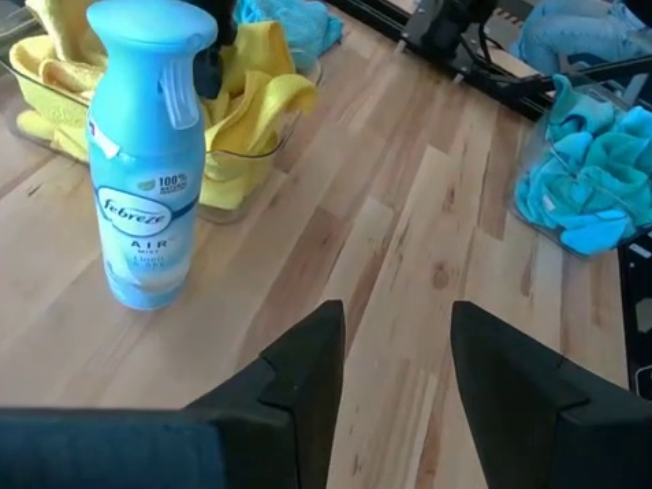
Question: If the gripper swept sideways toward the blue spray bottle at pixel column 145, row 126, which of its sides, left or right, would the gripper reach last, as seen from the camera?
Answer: left

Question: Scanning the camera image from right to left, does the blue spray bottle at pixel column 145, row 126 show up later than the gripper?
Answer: yes

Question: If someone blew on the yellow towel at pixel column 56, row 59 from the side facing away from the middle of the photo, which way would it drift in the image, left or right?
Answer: right

